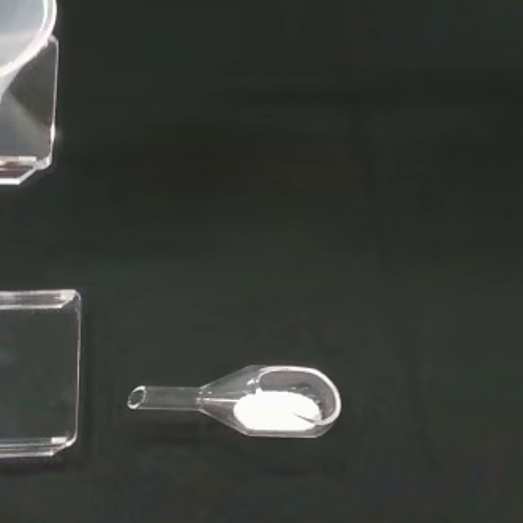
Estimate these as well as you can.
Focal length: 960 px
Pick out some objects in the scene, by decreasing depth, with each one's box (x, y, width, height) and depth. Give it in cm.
- clear glass scoop: [128, 365, 213, 73], 49.2 cm
- white powder: [234, 390, 88, 43], 49.0 cm

